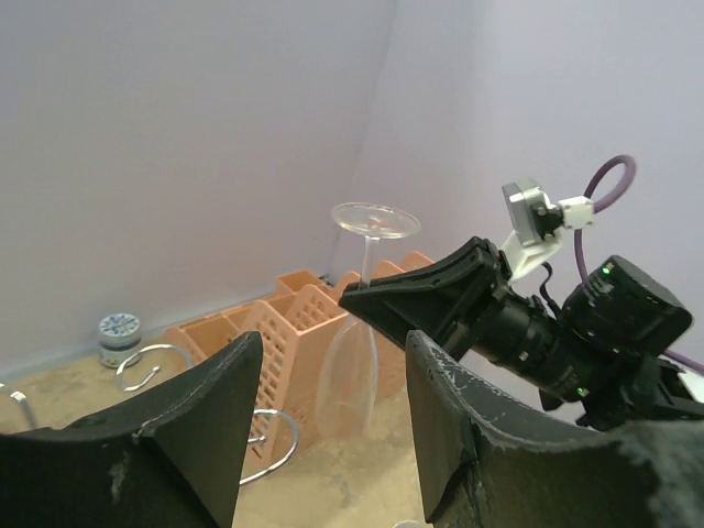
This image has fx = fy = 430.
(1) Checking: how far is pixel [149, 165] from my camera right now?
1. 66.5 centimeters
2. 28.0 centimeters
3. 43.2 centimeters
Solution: 1. 66.5 centimeters
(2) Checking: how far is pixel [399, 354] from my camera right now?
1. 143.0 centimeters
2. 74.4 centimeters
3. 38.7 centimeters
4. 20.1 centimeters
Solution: 2. 74.4 centimeters
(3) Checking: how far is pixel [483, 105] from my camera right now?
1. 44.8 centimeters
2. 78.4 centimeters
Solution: 2. 78.4 centimeters
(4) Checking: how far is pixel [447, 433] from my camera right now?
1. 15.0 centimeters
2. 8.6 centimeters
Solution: 2. 8.6 centimeters
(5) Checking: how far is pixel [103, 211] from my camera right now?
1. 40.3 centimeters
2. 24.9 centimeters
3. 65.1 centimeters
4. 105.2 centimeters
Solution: 3. 65.1 centimeters
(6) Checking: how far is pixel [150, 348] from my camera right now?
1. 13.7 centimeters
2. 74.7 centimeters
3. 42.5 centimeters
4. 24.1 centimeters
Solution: 2. 74.7 centimeters
